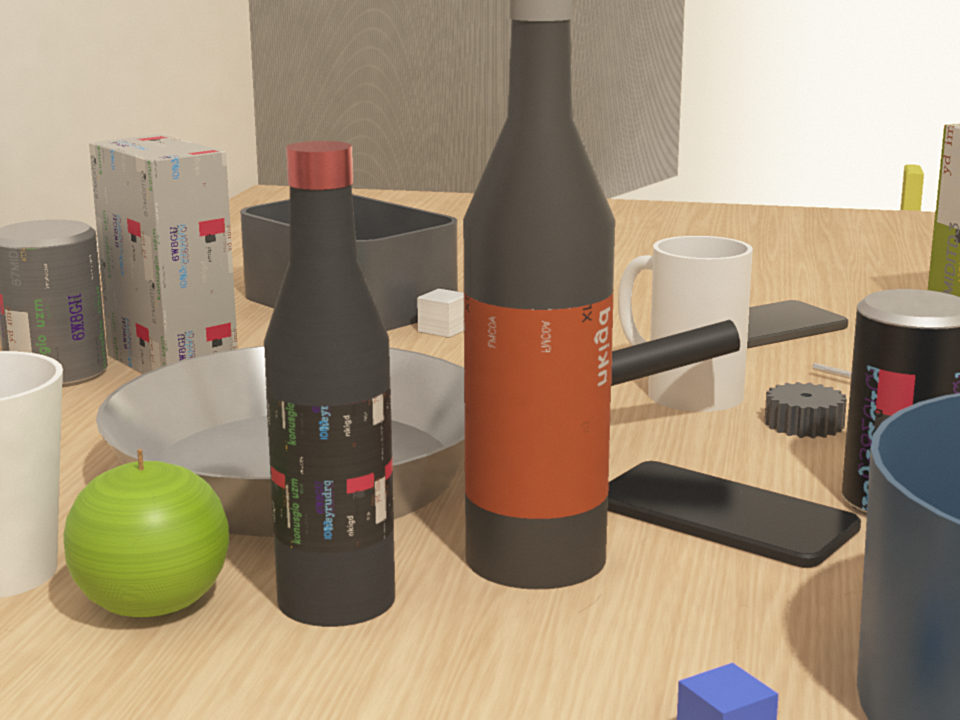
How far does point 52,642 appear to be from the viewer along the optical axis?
688 millimetres

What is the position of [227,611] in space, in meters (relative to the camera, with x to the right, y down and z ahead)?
(-0.126, 0.126, 0.717)

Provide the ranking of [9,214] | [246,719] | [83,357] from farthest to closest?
[9,214]
[83,357]
[246,719]

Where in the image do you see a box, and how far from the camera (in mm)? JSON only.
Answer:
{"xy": [163, 249], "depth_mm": 1007}

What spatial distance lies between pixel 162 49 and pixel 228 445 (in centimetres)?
67.5

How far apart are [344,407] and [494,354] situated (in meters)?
0.084

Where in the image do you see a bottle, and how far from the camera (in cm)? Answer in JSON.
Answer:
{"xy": [538, 329], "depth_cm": 69.4}

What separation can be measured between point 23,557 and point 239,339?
0.436 meters

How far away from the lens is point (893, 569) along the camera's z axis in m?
0.583

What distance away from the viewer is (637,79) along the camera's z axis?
5.381m

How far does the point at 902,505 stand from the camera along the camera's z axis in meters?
0.570

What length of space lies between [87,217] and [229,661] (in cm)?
74.7

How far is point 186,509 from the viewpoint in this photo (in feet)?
2.252

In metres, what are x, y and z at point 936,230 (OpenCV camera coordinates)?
(0.361, -0.102, 1.133)

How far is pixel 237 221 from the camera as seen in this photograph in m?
1.552

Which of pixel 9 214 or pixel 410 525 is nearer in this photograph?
pixel 410 525

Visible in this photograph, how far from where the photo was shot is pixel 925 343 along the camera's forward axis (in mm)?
774

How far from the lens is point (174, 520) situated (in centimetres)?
68.0

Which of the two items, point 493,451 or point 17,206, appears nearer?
point 493,451
